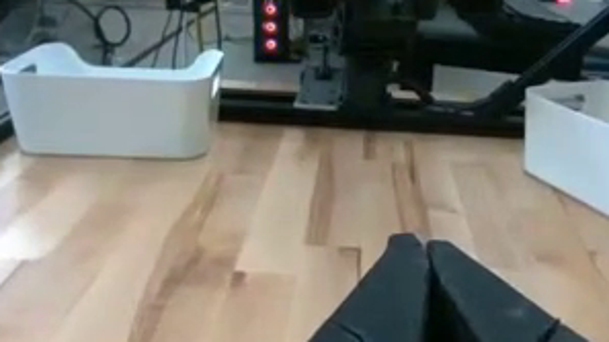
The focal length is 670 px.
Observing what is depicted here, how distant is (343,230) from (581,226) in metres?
0.168

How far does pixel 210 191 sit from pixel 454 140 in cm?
23.7

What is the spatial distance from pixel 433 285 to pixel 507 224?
38.7 centimetres

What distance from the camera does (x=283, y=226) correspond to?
445mm

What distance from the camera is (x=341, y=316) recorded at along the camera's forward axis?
2.98 inches

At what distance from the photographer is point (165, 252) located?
16.09 inches

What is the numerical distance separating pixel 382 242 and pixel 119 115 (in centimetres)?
23.4

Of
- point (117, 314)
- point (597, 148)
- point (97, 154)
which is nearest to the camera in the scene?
point (117, 314)

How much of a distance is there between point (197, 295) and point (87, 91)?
22.3cm

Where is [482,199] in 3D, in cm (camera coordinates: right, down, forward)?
(13.4, 2.1, 48.9)

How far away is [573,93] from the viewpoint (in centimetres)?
52.2

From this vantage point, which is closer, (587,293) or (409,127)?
(587,293)

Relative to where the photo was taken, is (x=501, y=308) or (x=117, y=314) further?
(x=117, y=314)

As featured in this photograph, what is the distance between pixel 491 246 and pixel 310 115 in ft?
0.806

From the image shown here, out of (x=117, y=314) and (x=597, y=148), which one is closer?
(x=117, y=314)

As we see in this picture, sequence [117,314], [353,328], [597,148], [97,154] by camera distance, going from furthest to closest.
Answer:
[97,154] → [597,148] → [117,314] → [353,328]

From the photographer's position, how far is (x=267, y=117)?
2.037 feet

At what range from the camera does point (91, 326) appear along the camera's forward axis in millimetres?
344

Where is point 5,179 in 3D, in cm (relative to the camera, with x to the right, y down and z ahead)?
(-21.2, 0.5, 49.4)

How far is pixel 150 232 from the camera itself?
433 millimetres

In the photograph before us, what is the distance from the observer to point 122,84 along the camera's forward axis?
0.515 m

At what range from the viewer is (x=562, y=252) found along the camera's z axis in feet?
1.378

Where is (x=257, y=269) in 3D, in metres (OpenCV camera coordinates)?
(-0.026, 0.057, 0.394)
